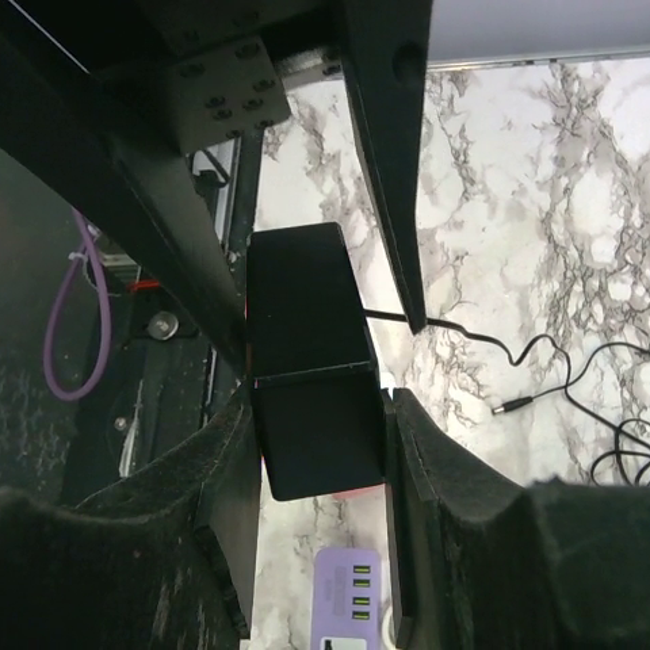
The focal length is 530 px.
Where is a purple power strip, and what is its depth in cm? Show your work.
Pixel: (345, 608)
Opposite edges: (313, 599), (378, 599)
Apparent span = 378 - 313 = 65 px
True span ≈ 4.9 cm
Depth = focal length × true span / apparent span = 530 × 4.9 / 65 = 40.0 cm
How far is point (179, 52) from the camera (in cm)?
12.7
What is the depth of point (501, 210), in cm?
54.2
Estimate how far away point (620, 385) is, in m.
0.462
